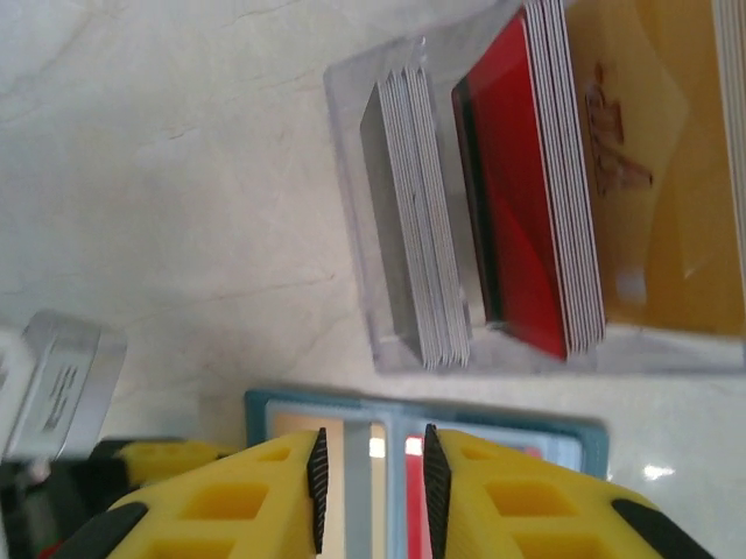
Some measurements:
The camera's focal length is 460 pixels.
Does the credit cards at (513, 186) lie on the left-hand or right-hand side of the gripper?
The answer is right.
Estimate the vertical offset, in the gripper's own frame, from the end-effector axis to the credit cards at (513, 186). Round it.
Move 4 cm up.
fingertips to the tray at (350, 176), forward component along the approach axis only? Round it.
Close to 13 cm.
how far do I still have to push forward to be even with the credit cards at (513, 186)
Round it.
Estimated 6 cm.
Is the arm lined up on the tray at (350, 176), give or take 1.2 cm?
Nope
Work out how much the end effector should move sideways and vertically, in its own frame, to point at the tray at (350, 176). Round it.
Move 1 cm left and 3 cm up.
